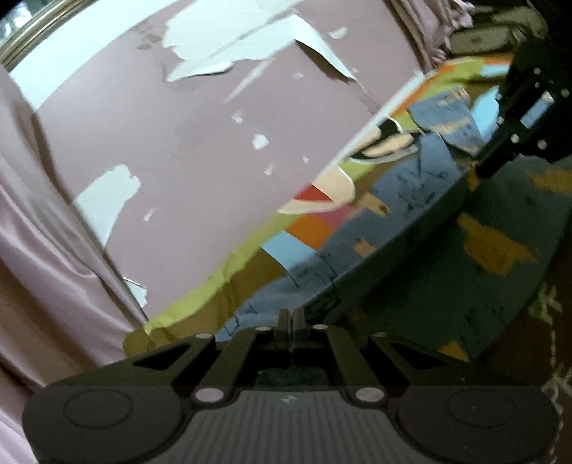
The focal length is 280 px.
Check if the point at [200, 190] is closer to camera than the point at [386, 104]. Write 1 for yes and 0 for no.
1
Estimate the true distance between the mauve wall seen at [198, 149] and the point at [356, 94]. Roughly is fine.
37 centimeters
The mauve wall seen at [198, 149] — depth? Roughly is fine.
42 centimeters
Is the point at [356, 94] more in the foreground than the point at [53, 235]? Write 1 for yes and 0 for no.
0
Please verify whether the lens is less than 10 centimeters from the point at [343, 362]. Write 1 for yes and 0 for no.
1
What's the 3D distance the point at [53, 235] to the point at [200, 190]? Roughly is fine.
25 centimeters
Which is nearer to the camera, would you say: the point at [174, 335] or the point at [430, 373]?
the point at [430, 373]
